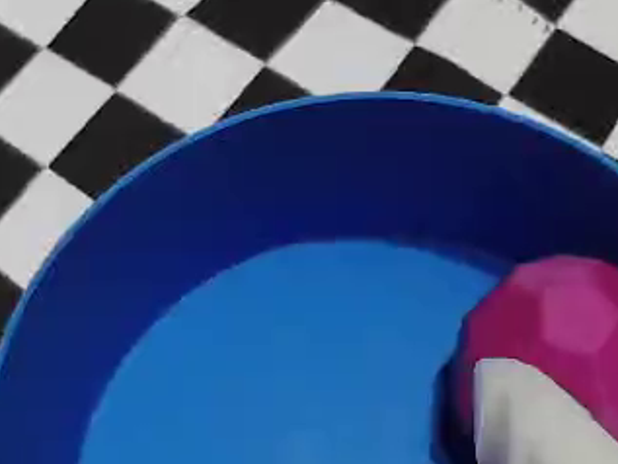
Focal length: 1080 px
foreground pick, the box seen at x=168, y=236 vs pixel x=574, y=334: Pixel x=574, y=334
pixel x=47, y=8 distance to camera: 21 cm
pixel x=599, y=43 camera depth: 20 cm
